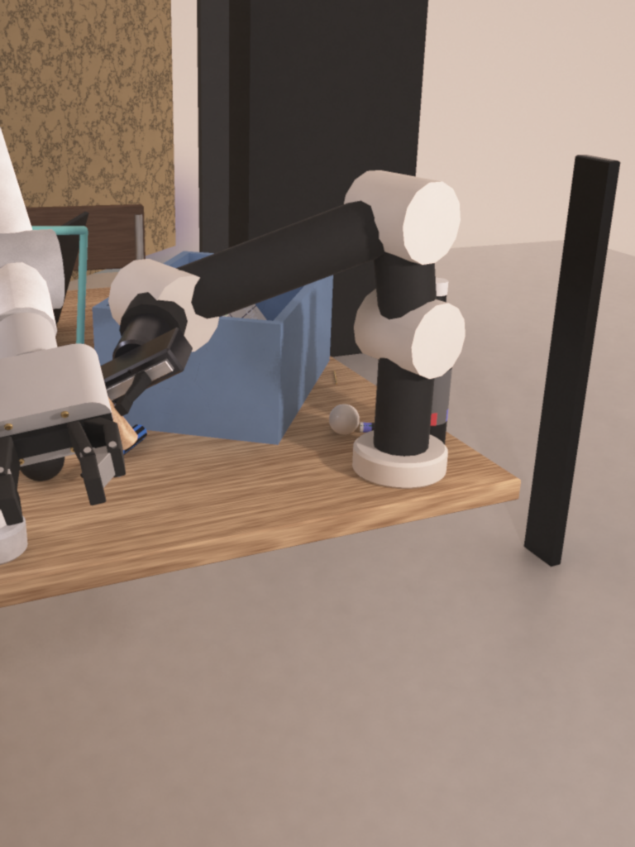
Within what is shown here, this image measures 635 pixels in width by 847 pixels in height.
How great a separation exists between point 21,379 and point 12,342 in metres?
0.039

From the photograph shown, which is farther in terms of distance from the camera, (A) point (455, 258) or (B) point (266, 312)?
(A) point (455, 258)

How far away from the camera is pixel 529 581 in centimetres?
269.3

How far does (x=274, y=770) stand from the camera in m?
1.969

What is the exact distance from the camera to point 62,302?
71.7cm

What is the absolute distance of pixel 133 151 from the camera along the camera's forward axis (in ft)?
19.595

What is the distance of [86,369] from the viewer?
61.5 centimetres

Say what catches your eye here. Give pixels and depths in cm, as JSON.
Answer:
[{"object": "ball", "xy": [344, 418], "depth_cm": 133.3}]

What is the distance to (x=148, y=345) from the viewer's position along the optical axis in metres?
1.004

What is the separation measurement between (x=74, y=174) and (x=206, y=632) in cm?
379.0

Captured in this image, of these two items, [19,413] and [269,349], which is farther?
[269,349]

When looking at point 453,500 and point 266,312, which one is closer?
point 453,500

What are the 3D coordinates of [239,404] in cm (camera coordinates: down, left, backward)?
(-2.5, 10.6, -130.7)

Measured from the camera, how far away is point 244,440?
4.346 ft

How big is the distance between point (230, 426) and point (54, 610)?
1.366m

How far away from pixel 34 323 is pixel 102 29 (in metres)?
5.395

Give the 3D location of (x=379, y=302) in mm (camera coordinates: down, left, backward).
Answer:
(-145, -74, -1157)

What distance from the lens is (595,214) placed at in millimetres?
2408
